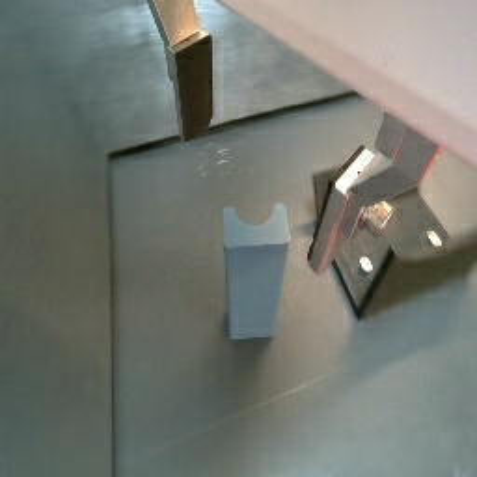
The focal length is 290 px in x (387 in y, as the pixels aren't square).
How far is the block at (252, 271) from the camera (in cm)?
18.0
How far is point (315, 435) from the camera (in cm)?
21.2
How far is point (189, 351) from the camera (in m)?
0.242
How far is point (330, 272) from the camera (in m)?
0.275
